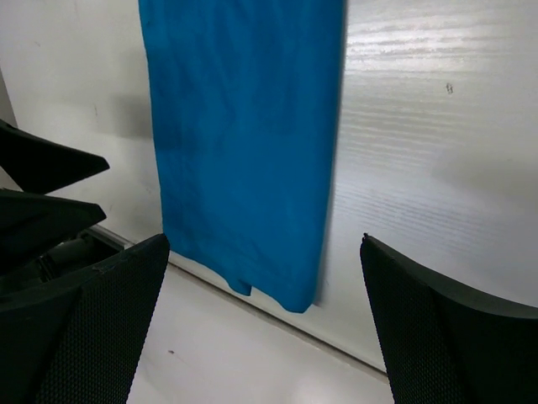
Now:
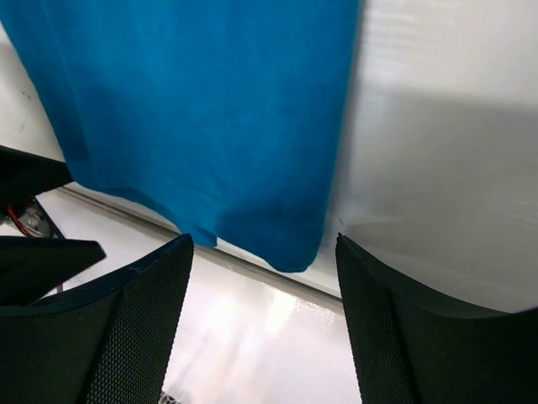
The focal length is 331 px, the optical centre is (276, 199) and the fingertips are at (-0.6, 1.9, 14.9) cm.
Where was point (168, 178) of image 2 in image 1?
[227, 246]
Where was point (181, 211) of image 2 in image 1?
[230, 269]
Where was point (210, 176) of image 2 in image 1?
[253, 246]
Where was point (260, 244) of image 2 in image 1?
[276, 289]
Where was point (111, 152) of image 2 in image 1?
[195, 228]
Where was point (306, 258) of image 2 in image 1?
[306, 300]
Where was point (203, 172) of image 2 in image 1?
[249, 244]
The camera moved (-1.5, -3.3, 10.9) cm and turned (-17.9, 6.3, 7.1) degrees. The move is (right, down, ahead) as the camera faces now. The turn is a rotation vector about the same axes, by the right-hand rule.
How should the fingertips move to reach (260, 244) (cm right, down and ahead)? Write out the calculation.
In image 1: (276, 289)
Lens distortion: small
Corrected for the turn = (276, 289) rotated by (17.9, -6.3, -7.1) degrees = (244, 185)
Parallax in y = 185 - 244 = -59 px
Pixels from centre = 185 - 199 = -14 px
Depth = (focal length · move down - pixels from centre · move ahead) / parallax = (331 · (-3.3) - (-14) · 10.9) / (-59) = (-1092.3 - (-152.6)) / (-59) = -939.7 / (-59) = 15.9 cm
Right of the camera = (x - centre x) · depth / focal length = (260 - 276) · 15.9 / 331 = -0.8 cm
Down from the camera = (y - centre y) · depth / focal length = (244 - 199) · 15.9 / 331 = 2.2 cm
Offset = (right, down, depth) - fingertips = (-0.8, 2.2, 15.9) - (-0.6, 1.9, 14.9) = (-0.2, 0.3, 1.0) cm
Is that point where the fingertips would close? yes
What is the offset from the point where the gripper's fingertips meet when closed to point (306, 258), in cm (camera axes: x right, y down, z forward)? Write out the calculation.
In image 1: (306, 300)
Lens distortion: small
Corrected for the turn = (306, 300) rotated by (17.9, -6.3, -7.1) degrees = (274, 192)
Parallax in y = 192 - 258 = -66 px
Pixels from centre = 192 - 199 = -7 px
Depth = (focal length · move down - pixels from centre · move ahead) / parallax = (331 · (-3.3) - (-7) · 10.9) / (-66) = (-1092.3 - (-76.3)) / (-66) = -1016 / (-66) = 15.4 cm
Right of the camera = (x - centre x) · depth / focal length = (306 - 276) · 15.4 / 331 = 1.4 cm
Down from the camera = (y - centre y) · depth / focal length = (258 - 199) · 15.4 / 331 = 2.7 cm
Offset = (right, down, depth) - fingertips = (1.4, 2.7, 15.4) - (-0.6, 1.9, 14.9) = (2.0, 0.8, 0.5) cm
Is that point where the fingertips would close? yes
